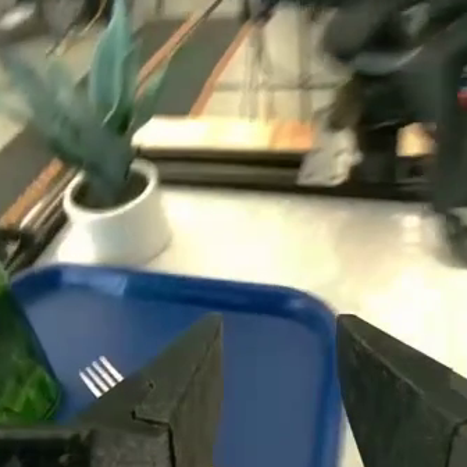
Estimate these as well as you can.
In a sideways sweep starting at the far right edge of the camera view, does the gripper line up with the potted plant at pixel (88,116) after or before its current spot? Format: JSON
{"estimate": "after"}
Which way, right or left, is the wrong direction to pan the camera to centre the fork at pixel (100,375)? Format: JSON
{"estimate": "right"}
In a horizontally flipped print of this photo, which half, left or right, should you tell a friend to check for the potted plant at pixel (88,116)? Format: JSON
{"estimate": "right"}
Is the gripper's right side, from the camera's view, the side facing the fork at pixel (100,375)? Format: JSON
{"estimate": "no"}
